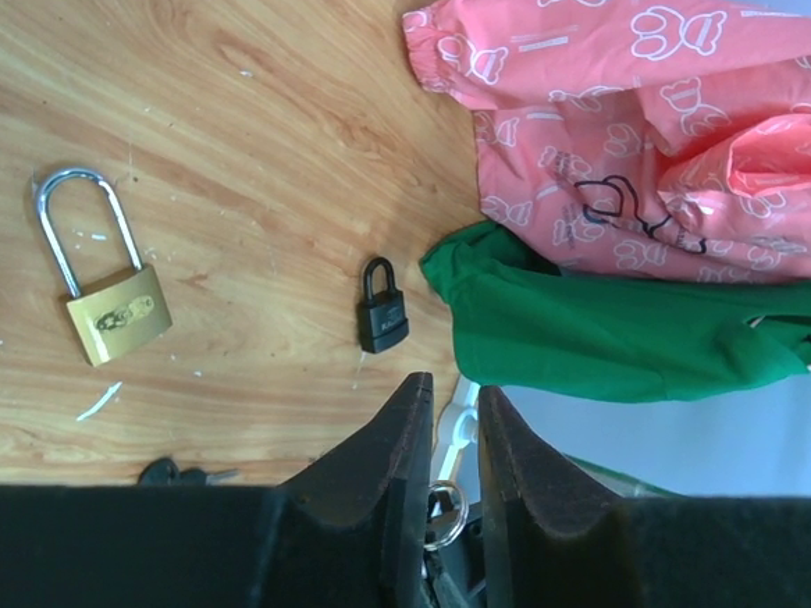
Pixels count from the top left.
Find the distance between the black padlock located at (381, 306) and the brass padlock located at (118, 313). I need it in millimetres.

250 millimetres

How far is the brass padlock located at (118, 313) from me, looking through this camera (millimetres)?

367 millimetres

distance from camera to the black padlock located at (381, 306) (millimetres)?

577 millimetres

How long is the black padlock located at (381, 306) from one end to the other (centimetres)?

8.9 centimetres

